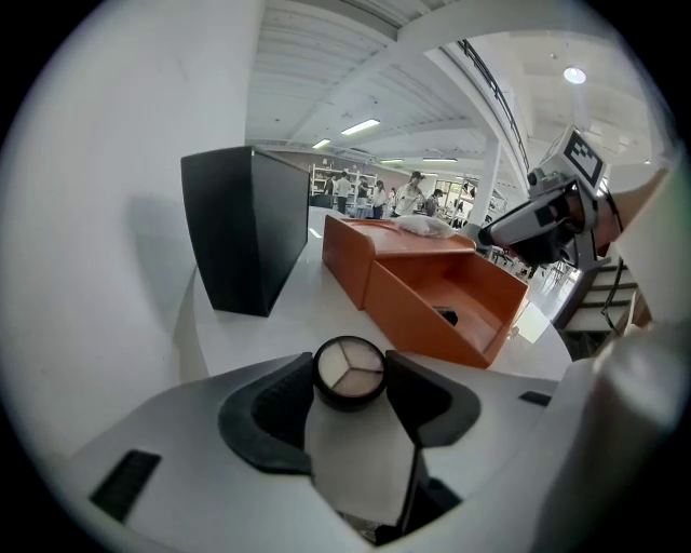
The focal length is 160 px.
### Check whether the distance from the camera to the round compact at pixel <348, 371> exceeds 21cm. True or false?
false

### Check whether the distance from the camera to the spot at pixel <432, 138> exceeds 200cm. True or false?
true

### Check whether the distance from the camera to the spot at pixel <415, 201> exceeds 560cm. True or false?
false

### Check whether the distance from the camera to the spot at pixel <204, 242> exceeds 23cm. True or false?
false

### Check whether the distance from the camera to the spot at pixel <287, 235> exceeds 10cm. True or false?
true

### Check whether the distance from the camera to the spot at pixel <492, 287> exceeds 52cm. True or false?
false

